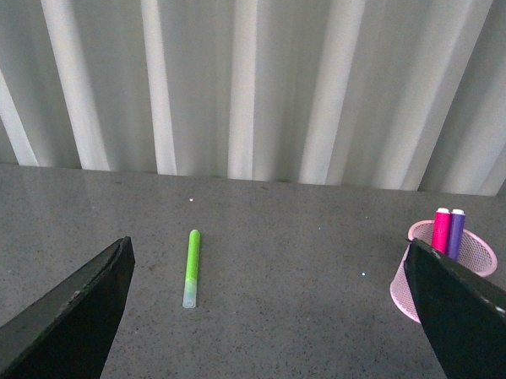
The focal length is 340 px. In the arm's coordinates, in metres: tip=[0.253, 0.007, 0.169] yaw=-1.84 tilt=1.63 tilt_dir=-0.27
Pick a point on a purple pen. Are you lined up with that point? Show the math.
Purple pen: pixel (458, 214)
Where the gripper would land if it went straight down: below the image
Gap right in the image ≈ 0.236 m
Gap up in the image ≈ 0.224 m
Image right, in the arm's axes = (cos(yaw), sin(yaw)) = (cos(-1.84), sin(-1.84)) = (-0.266, -0.964)
Image up, in the arm's axes = (-sin(yaw), cos(yaw)) = (0.964, -0.266)
Move = gap right × image right + gap up × image up = 0.236 × (-0.266, -0.964) + 0.224 × (0.964, -0.266) = (0.153, -0.287) m
New position = tip + move = (0.253, 0.007) + (0.153, -0.287) = (0.406, -0.280) m
Length of the move = √(0.153² + (-0.287)²) = 0.325 m
Lined up (within 0.02 m)? 0.325 ≥ 0.02, so no
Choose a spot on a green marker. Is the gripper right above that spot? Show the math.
Green marker: pixel (191, 275)
Where the gripper would land if it went straight down: below the image
Gap right in the image ≈ -0.060 m
Gap up in the image ≈ 0.262 m
Image right, in the arm's axes = (cos(yaw), sin(yaw)) = (cos(-1.84), sin(-1.84)) = (-0.266, -0.964)
Image up, in the arm's axes = (-sin(yaw), cos(yaw)) = (0.964, -0.266)
Move = gap right × image right + gap up × image up = -0.060 × (-0.266, -0.964) + 0.262 × (0.964, -0.266) = (0.269, -0.012) m
New position = tip + move = (0.253, 0.007) + (0.269, -0.012) = (0.522, -0.005) m
Length of the move = √(0.269² + (-0.012)²) = 0.269 m
Lined up (within 0.02 m)? 0.269 ≥ 0.02, so no
